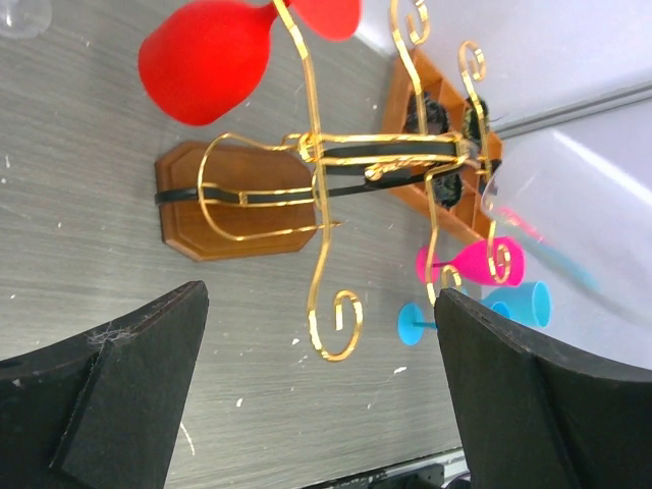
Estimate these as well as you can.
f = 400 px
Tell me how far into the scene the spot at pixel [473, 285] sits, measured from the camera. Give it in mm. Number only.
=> 864
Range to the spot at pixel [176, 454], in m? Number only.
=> 0.424
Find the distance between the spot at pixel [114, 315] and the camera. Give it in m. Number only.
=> 0.395
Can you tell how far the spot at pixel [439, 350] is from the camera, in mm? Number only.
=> 763
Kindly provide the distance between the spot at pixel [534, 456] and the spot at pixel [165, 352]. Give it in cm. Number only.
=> 9.3
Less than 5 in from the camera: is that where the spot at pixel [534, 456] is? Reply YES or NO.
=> YES
